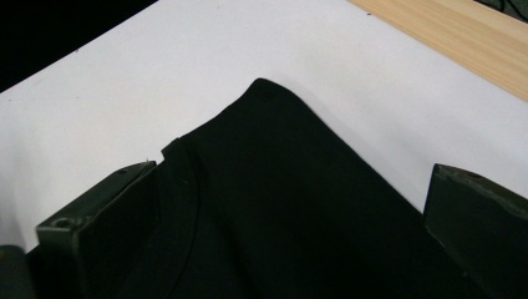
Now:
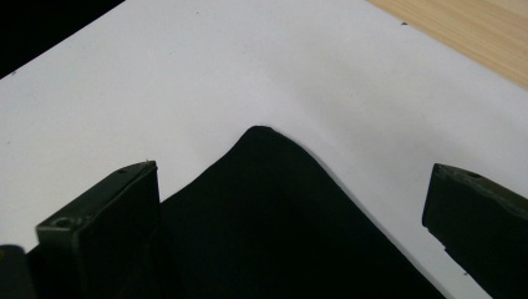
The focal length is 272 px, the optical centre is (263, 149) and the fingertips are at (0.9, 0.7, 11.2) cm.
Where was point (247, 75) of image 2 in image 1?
[254, 48]
